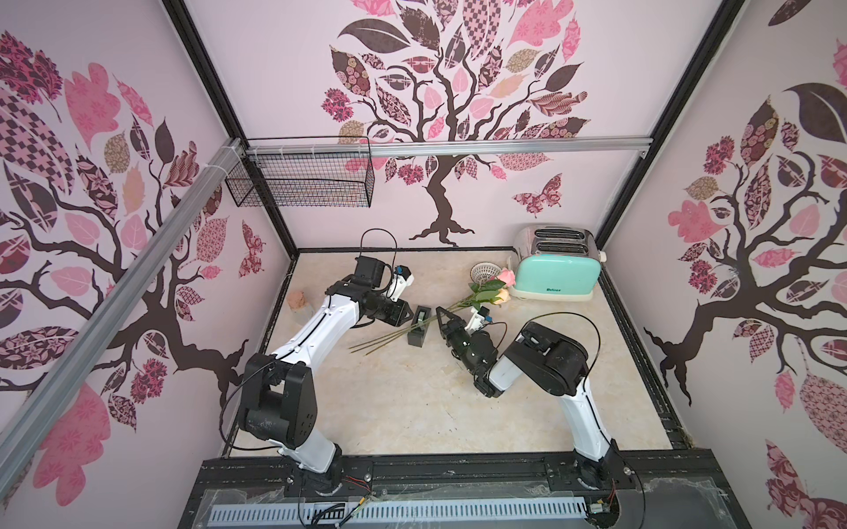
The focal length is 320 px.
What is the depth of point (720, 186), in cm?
74.9
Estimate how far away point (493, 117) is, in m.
0.907
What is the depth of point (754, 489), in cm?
66.1
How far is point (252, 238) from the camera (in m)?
1.010
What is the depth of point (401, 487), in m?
0.739
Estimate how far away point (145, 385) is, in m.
0.631
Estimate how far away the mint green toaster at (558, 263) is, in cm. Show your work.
Edge pixels: (516, 263), (601, 263)
Actual size ≈ 24.9 cm
Apparent size = 601 - 516 = 85 px
Depth = focal length × actual size / apparent size = 320 × 24.9 / 85 = 93.7 cm
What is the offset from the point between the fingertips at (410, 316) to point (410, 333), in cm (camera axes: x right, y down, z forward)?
-0.6, 6.0, 7.6
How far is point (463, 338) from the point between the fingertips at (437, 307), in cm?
12.7
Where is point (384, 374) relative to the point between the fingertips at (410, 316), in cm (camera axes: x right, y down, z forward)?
-7.7, 17.2, 5.3
